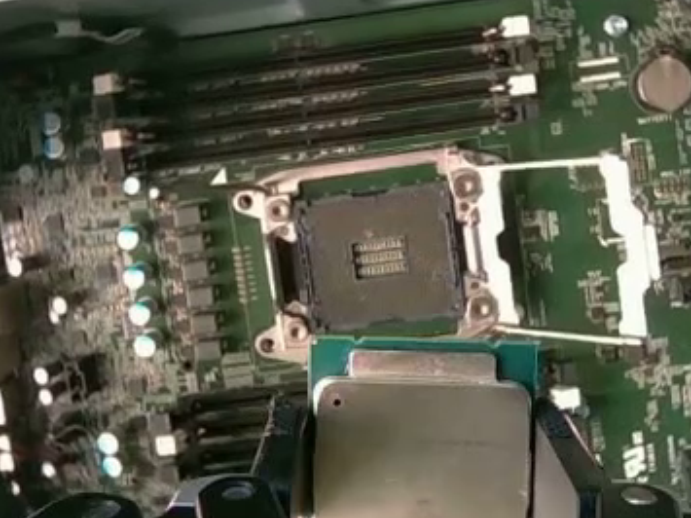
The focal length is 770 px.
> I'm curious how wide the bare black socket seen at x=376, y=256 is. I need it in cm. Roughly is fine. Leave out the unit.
6
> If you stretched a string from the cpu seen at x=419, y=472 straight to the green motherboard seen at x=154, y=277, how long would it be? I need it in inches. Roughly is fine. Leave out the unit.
7
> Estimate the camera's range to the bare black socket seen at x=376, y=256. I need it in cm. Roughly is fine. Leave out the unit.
29
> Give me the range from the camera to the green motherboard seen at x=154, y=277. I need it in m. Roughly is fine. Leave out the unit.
0.30
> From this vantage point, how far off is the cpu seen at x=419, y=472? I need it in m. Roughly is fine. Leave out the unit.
0.15
